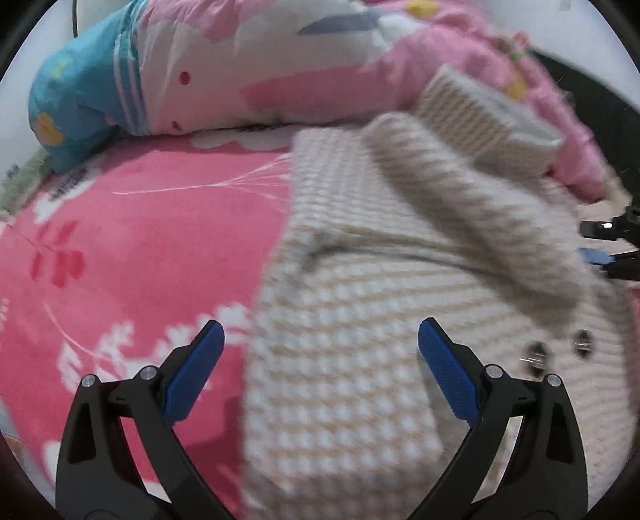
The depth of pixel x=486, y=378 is 6.2 cm.
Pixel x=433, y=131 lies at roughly 26.3 cm from the camera.
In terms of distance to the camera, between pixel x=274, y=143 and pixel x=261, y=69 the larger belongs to pixel x=274, y=143.
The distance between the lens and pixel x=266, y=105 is 28.2 cm.
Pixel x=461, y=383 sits 6.8 cm from the camera.
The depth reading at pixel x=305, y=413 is 10.4 cm.
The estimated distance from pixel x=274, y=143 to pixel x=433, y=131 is 21.0 cm.
